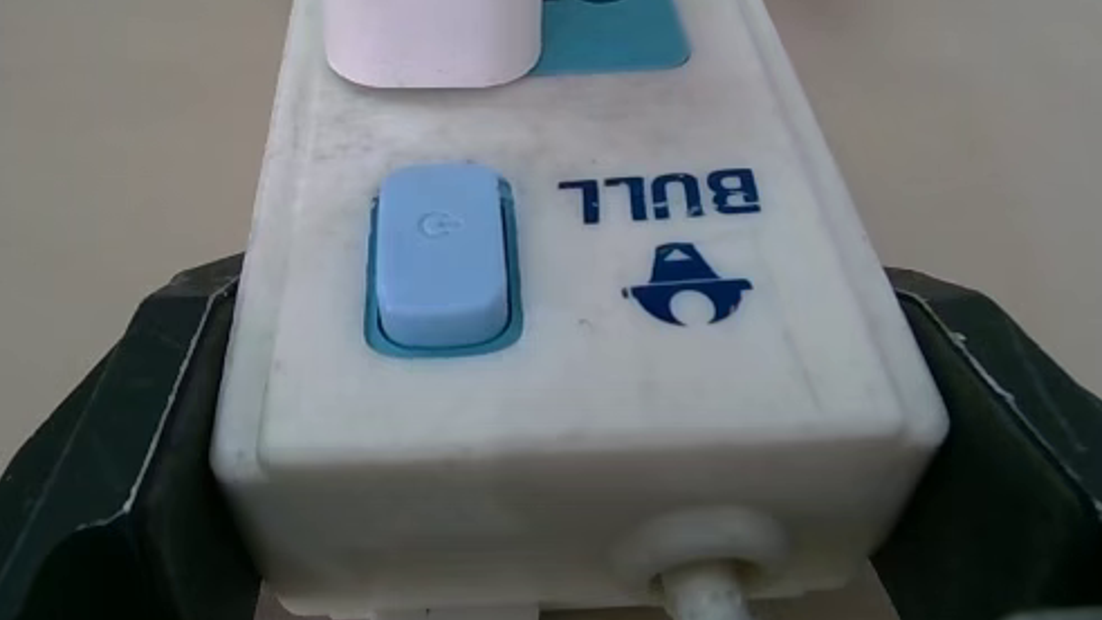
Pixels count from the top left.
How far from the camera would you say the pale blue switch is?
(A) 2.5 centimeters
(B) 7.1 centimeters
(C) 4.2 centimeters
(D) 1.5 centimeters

(B) 7.1 centimeters

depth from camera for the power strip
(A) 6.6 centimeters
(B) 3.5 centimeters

(A) 6.6 centimeters

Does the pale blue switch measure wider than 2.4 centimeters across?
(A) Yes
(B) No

(B) No

